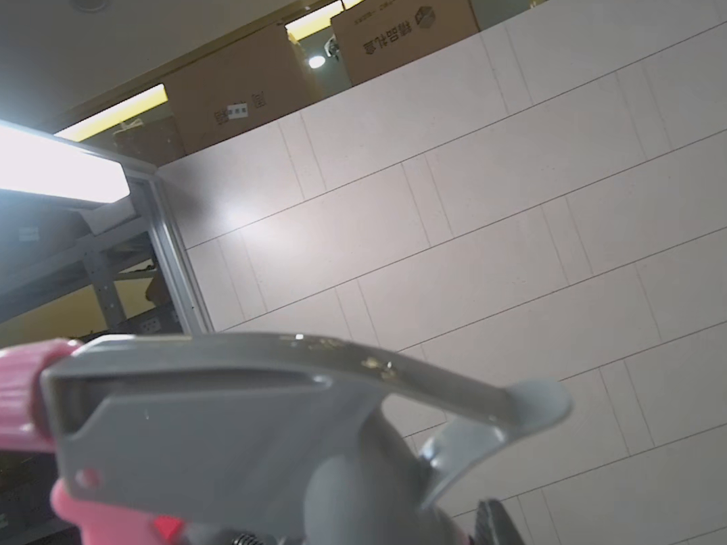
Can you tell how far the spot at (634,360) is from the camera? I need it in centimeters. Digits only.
63.3

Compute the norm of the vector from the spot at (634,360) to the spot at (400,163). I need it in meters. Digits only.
0.436

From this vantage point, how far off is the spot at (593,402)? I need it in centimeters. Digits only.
64.7

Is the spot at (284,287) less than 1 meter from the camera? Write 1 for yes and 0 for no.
1

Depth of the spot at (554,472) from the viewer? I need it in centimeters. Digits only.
66.3

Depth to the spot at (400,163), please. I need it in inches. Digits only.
26.7

